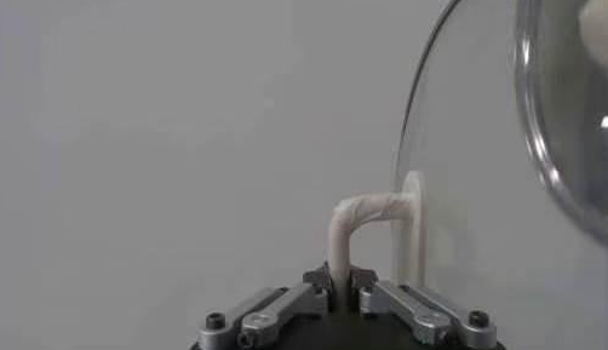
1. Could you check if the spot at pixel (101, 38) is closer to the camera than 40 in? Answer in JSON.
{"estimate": true}
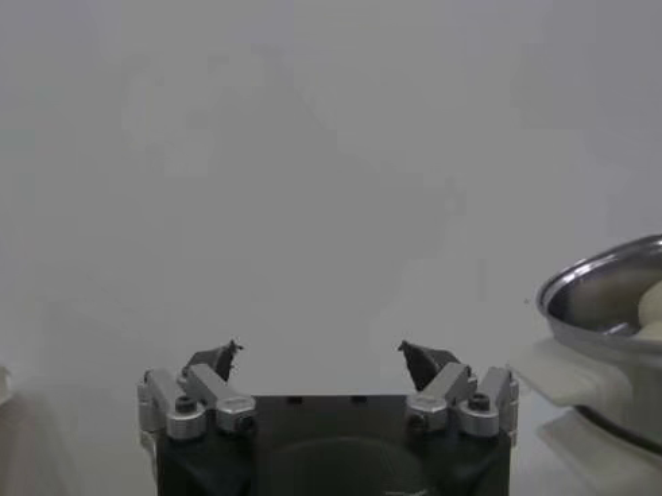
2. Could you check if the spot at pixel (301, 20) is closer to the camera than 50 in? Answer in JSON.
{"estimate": true}
